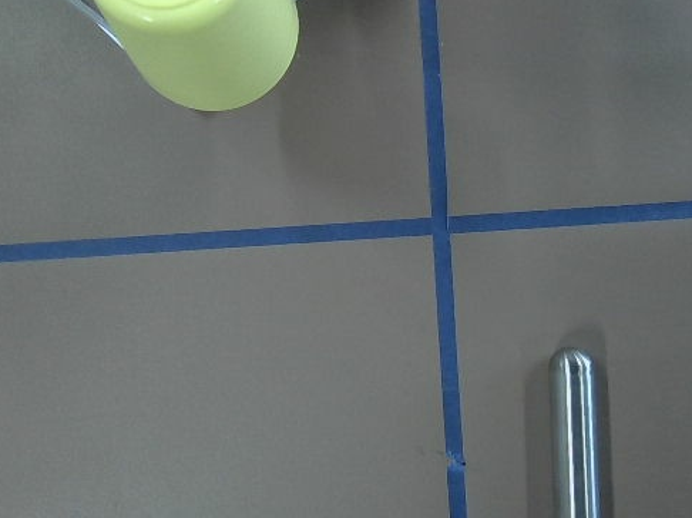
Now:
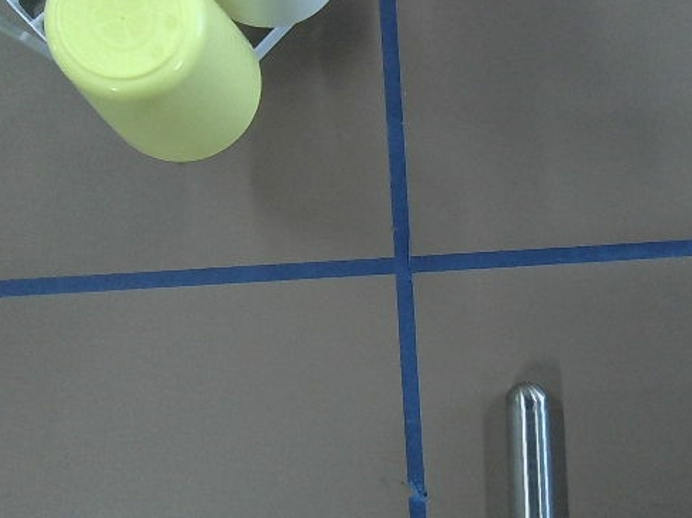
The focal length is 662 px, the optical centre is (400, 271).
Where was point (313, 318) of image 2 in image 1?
[347, 281]
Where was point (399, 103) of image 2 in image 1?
[436, 54]
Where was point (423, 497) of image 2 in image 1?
[462, 466]
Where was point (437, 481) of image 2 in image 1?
[477, 450]
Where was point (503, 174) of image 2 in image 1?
[546, 129]
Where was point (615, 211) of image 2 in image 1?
[664, 167]
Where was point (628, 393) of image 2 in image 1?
[675, 358]
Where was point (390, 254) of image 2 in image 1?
[427, 213]
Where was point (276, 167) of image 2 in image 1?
[307, 122]
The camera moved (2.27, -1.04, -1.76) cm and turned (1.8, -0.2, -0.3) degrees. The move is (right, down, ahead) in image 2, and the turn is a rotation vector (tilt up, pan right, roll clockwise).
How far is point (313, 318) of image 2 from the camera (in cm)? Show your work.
Match in image 1: (347, 281)
Lens distortion: small
Without the rotation = (347, 281) rotated by (-1.8, 0.2, 0.3) degrees = (349, 302)
Shift in x = 349 − 313 = 36 px
Pixels from centre = 349 − 400 = -51 px
Depth = (focal length × move right − pixels from centre × move ahead) / shift = (662 × 2.27 − (-51) × (-1.76)) / 36 = (1502.74 − 89.76) / 36 = 1412.98 / 36 = 39.2 cm
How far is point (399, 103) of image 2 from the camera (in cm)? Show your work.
Match in image 1: (436, 54)
Lens distortion: small
Without the rotation = (436, 54) rotated by (-1.8, 0.2, 0.3) degrees = (439, 77)
Shift in x = 439 − 399 = 40 px
Pixels from centre = 439 − 400 = 39 px
Depth = (focal length × move right − pixels from centre × move ahead) / shift = (662 × 2.27 − 39 × (-1.76)) / 40 = (1502.74 − (-68.64)) / 40 = 1571.38 / 40 = 39.3 cm
